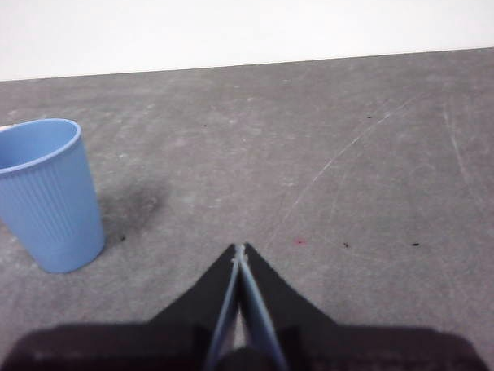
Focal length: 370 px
1. How much more forward travel do the fingers need to be level with the cup in cm?
~11.2 cm.
2. Does the cup appear on the left or right relative to the tool tip?
Left.
